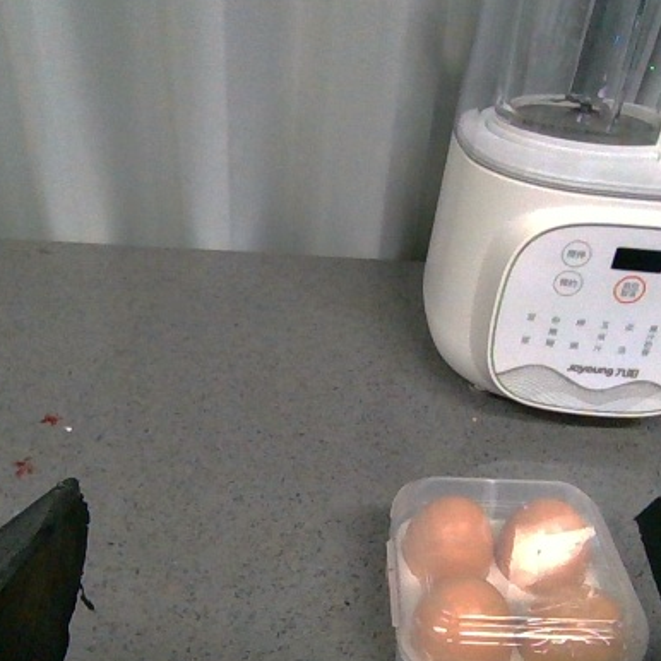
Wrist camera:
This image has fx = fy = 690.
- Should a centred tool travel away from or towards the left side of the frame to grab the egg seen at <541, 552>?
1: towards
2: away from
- 2
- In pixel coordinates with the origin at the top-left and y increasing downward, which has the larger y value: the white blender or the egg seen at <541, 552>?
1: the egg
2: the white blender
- 1
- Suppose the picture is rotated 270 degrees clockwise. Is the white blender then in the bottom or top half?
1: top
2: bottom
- 1
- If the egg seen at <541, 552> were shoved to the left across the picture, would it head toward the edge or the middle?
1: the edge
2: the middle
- 2
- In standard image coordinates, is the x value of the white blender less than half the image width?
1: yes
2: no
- 2
